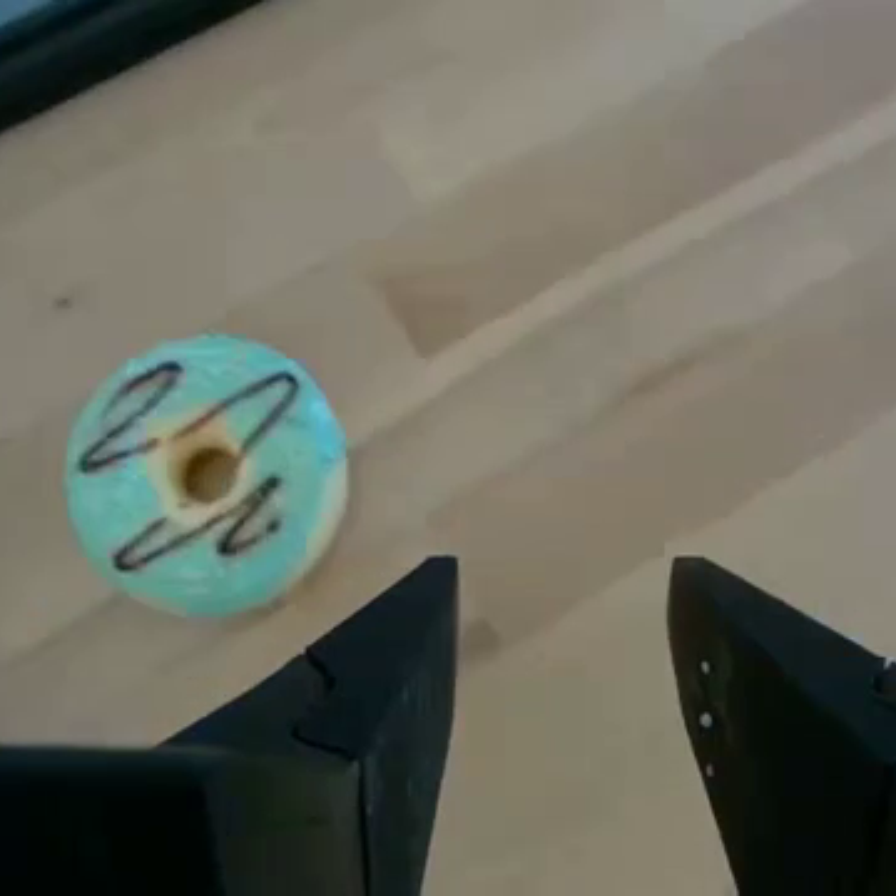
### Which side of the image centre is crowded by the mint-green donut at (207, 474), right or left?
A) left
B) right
A

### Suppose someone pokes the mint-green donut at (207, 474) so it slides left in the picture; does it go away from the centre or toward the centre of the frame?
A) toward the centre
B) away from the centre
B

